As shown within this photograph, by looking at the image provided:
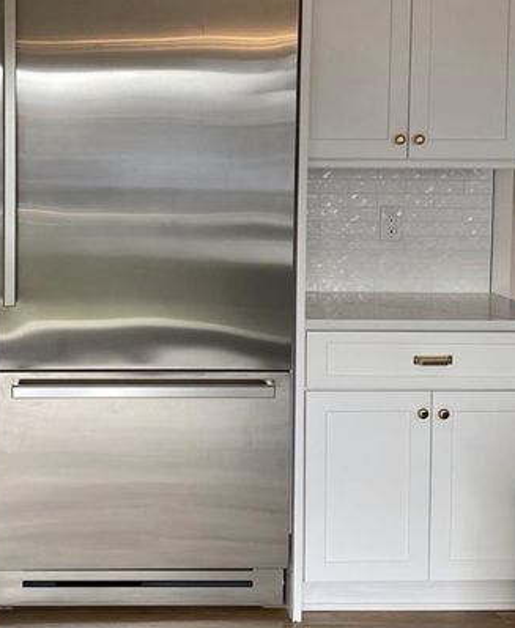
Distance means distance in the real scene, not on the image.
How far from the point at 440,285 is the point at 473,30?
36.5 inches

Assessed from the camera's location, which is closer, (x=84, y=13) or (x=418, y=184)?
(x=84, y=13)

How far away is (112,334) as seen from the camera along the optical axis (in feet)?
11.0

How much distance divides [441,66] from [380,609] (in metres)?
1.72

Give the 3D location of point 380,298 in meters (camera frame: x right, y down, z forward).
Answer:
(0.41, -0.06, 3.97)

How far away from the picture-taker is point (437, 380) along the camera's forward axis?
3546 millimetres

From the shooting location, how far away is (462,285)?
13.7 ft

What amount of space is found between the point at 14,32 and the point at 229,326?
107 cm

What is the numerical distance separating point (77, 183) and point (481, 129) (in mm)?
1354

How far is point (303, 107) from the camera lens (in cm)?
338

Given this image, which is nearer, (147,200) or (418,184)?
(147,200)

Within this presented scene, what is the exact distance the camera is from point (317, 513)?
3.55 metres

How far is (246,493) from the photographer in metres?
3.52

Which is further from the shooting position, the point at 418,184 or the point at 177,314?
the point at 418,184

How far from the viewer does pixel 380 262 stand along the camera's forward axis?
412 cm

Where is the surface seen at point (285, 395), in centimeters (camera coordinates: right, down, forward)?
(8, 24, 349)

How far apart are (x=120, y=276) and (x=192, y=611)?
3.51 feet

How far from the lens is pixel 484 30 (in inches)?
146

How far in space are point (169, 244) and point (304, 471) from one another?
80 cm

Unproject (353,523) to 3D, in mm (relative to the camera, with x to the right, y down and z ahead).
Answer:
(285, 630, 3579)

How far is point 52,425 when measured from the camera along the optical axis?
338 centimetres
